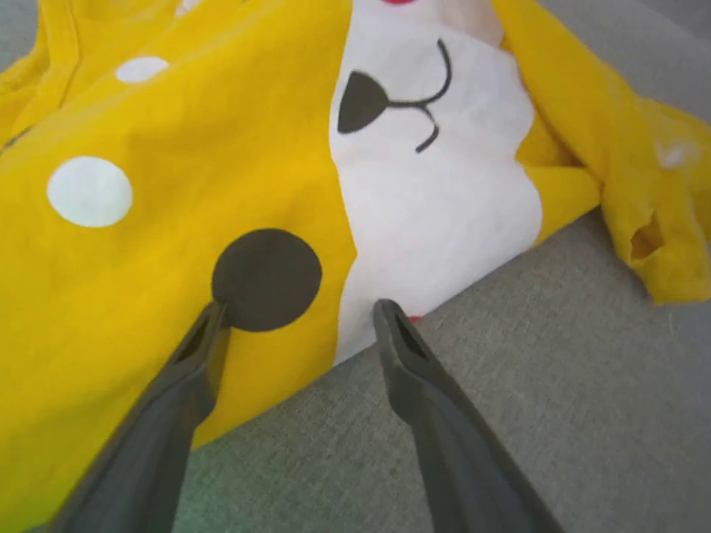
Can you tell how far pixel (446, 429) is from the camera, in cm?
7.0 centimetres or so.
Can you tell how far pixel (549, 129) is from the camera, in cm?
15.9 centimetres or so.
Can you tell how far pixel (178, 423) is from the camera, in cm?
6.8 centimetres or so.
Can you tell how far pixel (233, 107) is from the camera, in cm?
11.0 centimetres or so.
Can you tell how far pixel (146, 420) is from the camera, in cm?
6.4 centimetres or so.
